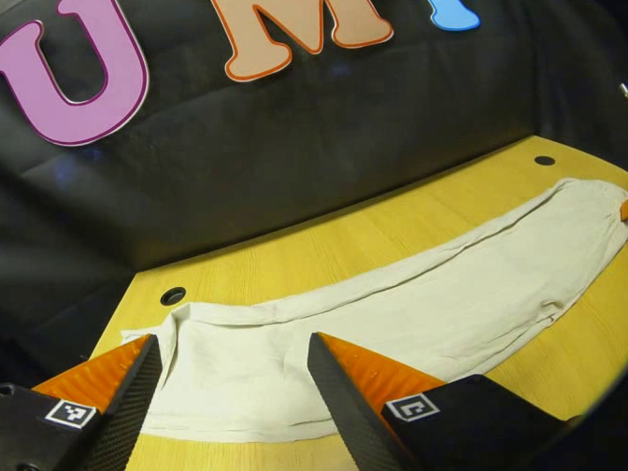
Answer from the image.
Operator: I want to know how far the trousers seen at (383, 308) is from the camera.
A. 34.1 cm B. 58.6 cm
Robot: A. 34.1 cm
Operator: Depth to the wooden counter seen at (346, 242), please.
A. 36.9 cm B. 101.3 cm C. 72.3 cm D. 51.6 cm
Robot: D. 51.6 cm
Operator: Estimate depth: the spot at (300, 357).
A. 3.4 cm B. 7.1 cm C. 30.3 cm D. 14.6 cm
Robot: C. 30.3 cm
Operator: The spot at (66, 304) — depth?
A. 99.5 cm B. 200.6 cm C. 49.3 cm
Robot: C. 49.3 cm
